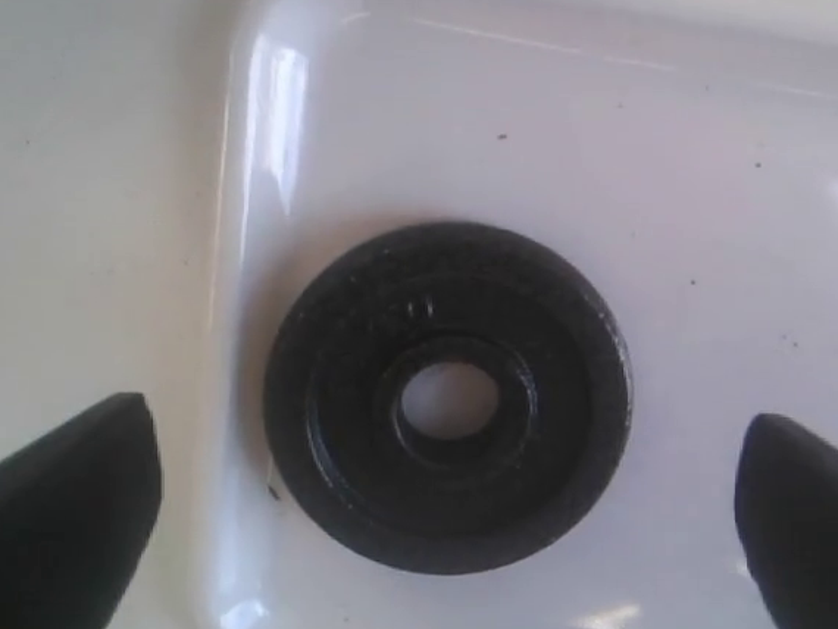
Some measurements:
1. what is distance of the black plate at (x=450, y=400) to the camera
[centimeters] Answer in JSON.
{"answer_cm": 19}
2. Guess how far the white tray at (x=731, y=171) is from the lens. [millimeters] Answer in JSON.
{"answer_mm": 182}
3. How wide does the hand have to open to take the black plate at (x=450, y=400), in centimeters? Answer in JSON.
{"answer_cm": 9}
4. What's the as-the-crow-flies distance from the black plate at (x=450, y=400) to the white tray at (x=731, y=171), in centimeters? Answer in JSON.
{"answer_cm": 9}
